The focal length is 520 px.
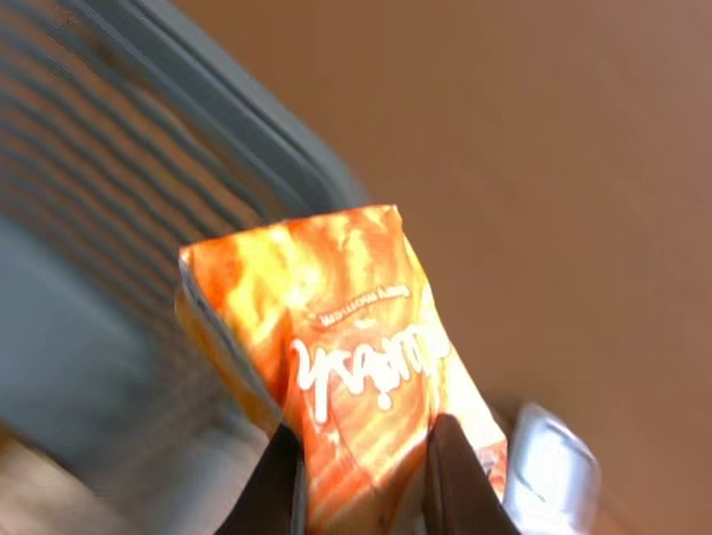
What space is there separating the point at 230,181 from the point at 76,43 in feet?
0.40

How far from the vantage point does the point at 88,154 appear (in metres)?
0.35

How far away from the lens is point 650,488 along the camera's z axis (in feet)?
2.21

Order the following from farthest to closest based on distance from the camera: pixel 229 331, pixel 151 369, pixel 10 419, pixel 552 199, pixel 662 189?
pixel 552 199, pixel 662 189, pixel 151 369, pixel 10 419, pixel 229 331

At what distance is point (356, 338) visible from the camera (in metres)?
0.09

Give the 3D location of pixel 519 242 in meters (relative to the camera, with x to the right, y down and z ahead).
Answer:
(0.175, -0.027, 0.553)

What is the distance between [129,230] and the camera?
0.38 meters

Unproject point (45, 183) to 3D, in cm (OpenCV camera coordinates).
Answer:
(-23.1, -6.3, 37.9)

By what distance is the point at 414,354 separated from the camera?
0.09m

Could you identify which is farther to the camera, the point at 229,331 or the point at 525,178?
the point at 525,178

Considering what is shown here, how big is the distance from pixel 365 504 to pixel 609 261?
51.3cm

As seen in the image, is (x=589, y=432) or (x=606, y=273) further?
(x=589, y=432)

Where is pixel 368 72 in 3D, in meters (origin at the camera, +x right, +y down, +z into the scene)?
(0.013, -0.197, 0.519)

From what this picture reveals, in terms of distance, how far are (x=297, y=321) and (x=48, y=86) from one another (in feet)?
1.06

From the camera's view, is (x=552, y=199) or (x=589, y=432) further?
(x=589, y=432)

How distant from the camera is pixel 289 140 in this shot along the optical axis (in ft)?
0.94

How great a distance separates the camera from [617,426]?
637mm

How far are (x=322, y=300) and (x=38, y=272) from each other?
41.4 cm

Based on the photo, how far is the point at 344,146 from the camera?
1.892 ft

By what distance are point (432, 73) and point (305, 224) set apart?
1.445ft

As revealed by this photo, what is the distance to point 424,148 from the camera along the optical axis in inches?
21.26

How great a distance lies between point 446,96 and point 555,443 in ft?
1.34

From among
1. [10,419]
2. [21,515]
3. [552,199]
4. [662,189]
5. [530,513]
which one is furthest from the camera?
[530,513]
